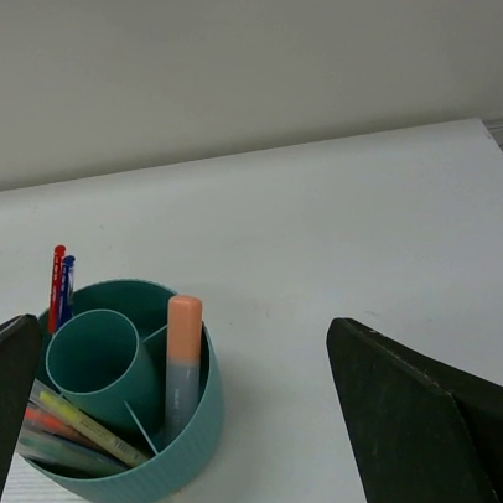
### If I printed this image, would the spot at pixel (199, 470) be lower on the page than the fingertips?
yes

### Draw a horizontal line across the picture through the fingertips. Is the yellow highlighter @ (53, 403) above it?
no

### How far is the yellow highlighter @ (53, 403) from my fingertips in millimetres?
191

